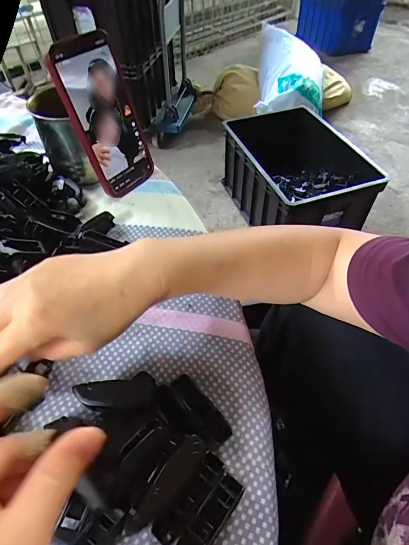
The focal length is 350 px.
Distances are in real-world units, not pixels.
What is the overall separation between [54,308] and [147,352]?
0.330 ft

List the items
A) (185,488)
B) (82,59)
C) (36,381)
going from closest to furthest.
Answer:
(36,381) → (185,488) → (82,59)

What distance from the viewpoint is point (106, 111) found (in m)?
0.381

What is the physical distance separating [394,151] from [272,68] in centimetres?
85.8

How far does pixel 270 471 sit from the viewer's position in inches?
9.46

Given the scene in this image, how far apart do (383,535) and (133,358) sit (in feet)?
0.817

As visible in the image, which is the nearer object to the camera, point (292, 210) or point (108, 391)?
point (108, 391)

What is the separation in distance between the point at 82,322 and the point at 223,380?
4.77 inches

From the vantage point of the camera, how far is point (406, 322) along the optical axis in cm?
25.6

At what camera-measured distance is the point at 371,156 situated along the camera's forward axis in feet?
6.464

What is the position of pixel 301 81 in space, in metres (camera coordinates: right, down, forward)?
(0.506, -0.998, 1.793)

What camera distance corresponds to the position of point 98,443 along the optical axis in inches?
6.81

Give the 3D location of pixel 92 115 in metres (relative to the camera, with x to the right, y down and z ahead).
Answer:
(-0.122, -0.170, 0.373)

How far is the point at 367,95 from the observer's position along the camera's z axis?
95.97 inches

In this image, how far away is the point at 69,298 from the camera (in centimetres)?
21.8

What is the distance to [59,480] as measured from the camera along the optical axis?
0.509 feet

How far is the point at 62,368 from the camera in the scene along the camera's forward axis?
0.282 meters

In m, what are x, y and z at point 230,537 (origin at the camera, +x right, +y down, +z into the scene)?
(0.016, 0.162, 0.216)

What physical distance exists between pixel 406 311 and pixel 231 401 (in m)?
0.145

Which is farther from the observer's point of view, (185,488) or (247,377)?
(247,377)

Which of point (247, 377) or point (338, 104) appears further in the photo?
point (338, 104)

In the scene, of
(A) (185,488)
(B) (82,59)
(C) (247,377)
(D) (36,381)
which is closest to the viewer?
(D) (36,381)

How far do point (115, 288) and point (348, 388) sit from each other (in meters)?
0.297
